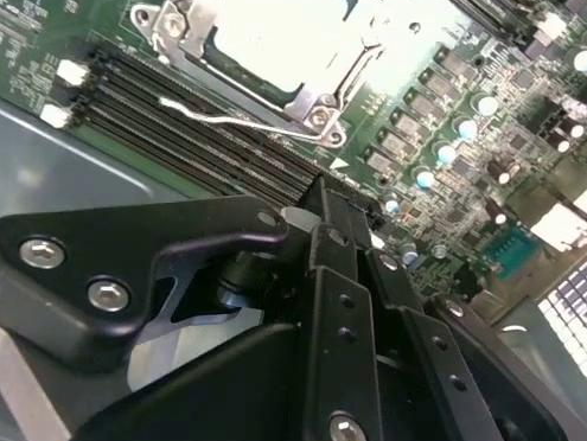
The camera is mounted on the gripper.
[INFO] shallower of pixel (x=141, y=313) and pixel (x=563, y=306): pixel (x=141, y=313)
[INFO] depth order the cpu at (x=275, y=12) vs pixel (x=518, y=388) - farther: the cpu at (x=275, y=12)
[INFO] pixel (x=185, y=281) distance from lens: 10 cm
